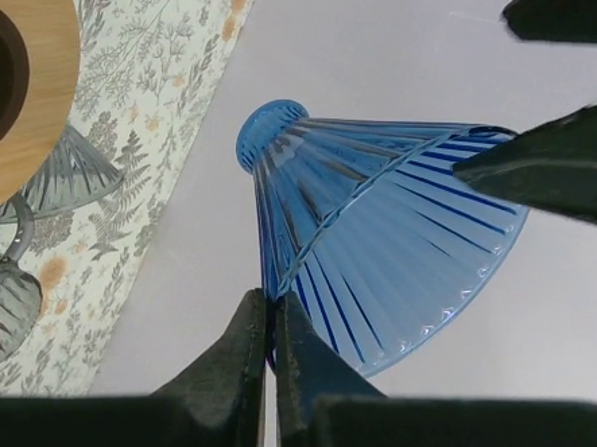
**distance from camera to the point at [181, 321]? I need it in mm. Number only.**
687

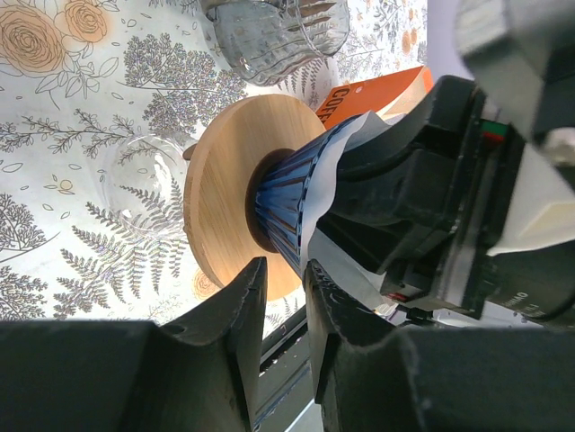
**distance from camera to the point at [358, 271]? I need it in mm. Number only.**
184

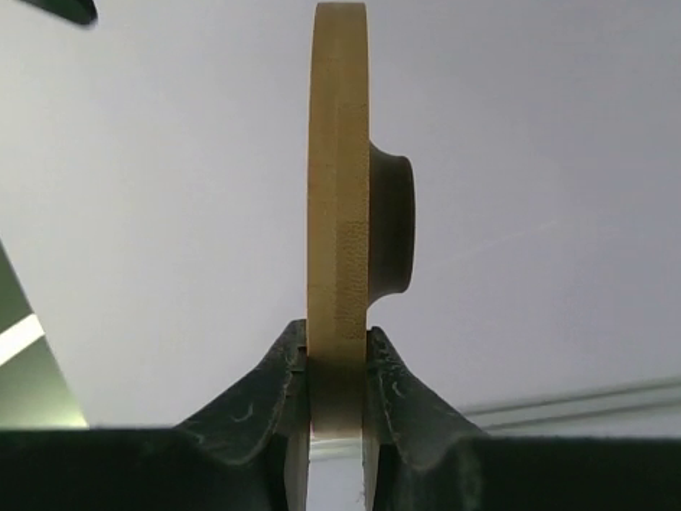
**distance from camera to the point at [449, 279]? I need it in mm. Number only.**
649

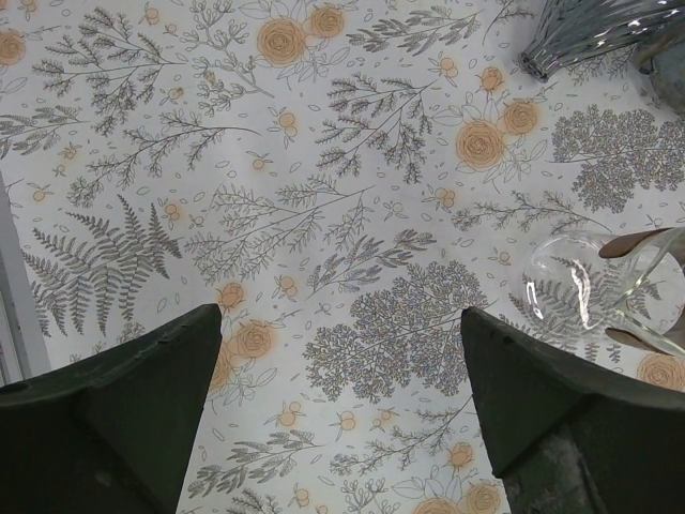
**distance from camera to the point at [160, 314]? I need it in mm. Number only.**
328

